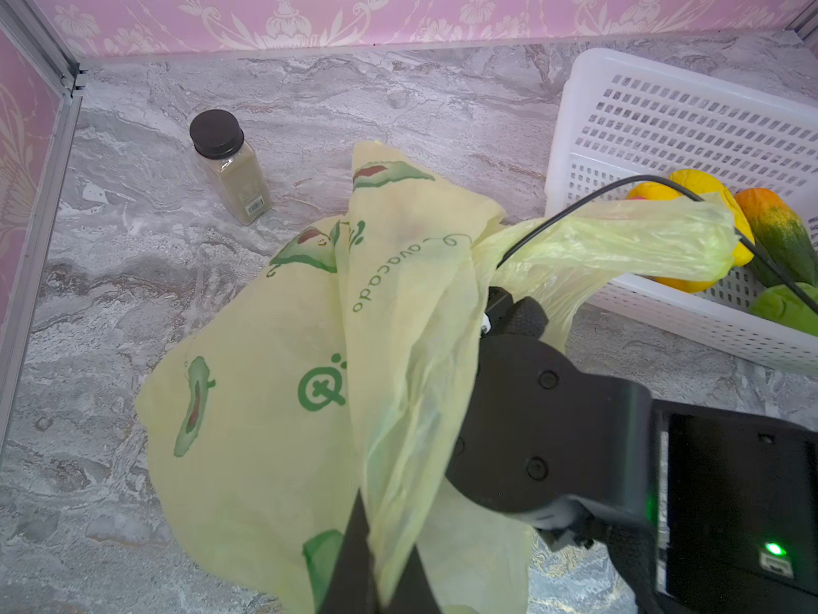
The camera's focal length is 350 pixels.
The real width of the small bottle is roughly 0.044 meters.
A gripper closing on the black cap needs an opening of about 0.041 meters.
